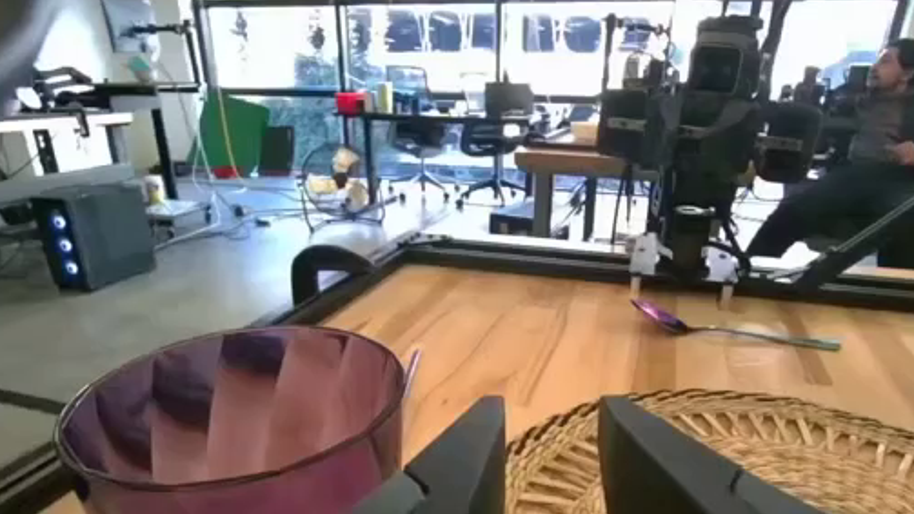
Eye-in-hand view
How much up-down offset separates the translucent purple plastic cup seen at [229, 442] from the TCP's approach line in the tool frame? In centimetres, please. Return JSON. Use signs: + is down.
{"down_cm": 5.1}
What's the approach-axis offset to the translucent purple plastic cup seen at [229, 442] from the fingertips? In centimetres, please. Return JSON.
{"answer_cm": 7.7}
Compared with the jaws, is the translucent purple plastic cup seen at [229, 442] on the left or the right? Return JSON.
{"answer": "left"}
